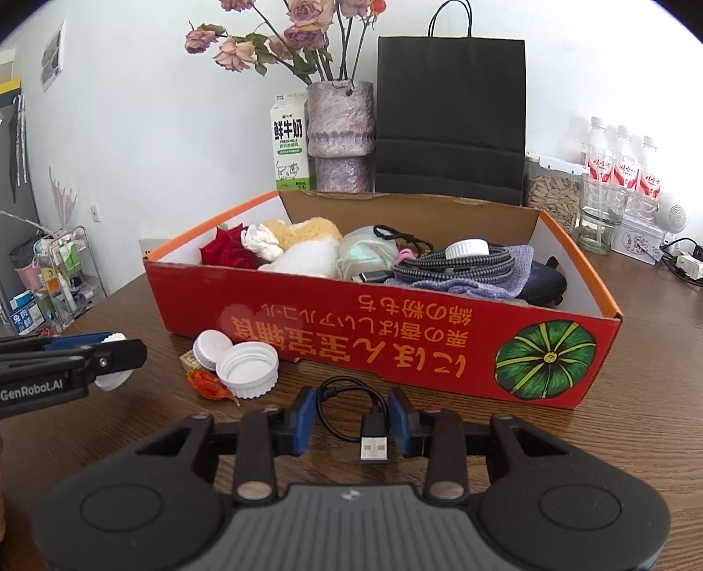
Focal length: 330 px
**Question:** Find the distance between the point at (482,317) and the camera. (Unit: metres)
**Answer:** Approximately 0.153 metres.

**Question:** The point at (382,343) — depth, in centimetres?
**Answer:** Looks like 18.4 centimetres.

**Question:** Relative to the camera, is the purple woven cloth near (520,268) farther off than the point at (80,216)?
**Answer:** no

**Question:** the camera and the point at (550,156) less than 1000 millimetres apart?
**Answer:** yes

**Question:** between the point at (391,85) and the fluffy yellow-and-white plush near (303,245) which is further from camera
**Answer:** That's the point at (391,85).

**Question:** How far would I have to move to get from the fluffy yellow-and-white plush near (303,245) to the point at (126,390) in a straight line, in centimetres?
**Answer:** 18.8 centimetres or so.

